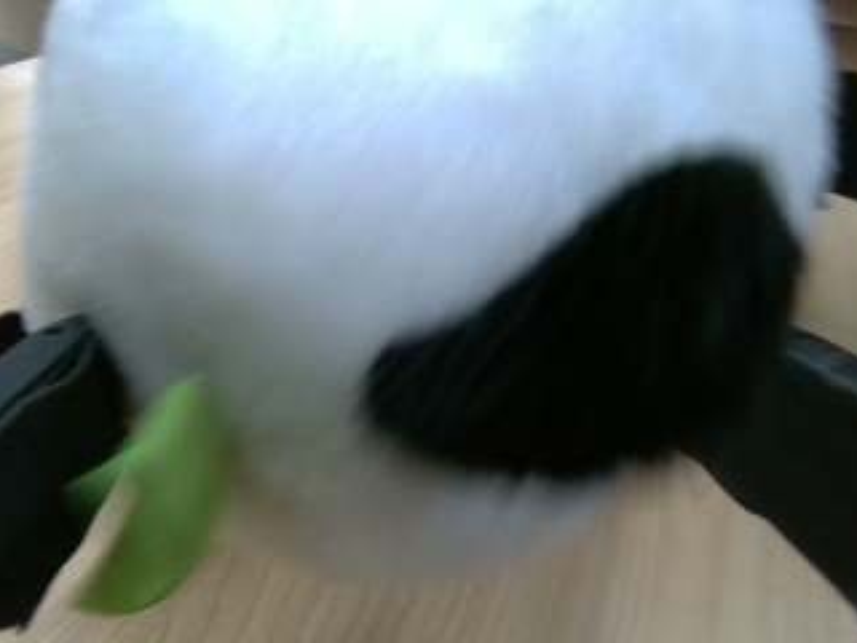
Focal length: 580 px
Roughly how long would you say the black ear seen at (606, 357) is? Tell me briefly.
Roughly 5.0 centimetres.
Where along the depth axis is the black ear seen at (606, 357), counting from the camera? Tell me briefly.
About 6.7 centimetres from the camera.
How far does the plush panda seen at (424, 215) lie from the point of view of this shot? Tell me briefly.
It's about 6.4 centimetres away.
